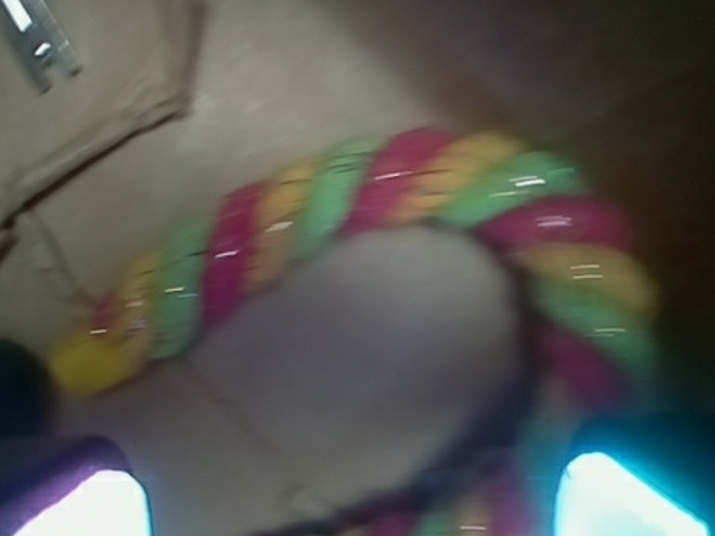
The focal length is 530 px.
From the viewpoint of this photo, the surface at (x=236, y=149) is 4.1 in away.
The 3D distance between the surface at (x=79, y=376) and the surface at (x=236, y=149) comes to 2.0 in.
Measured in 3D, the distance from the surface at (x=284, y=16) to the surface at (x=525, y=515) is 4.1 in.
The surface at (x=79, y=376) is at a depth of 3.6 in.
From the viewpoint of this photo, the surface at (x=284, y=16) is 4.0 in away.
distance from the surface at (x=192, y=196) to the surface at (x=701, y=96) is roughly 4.3 in
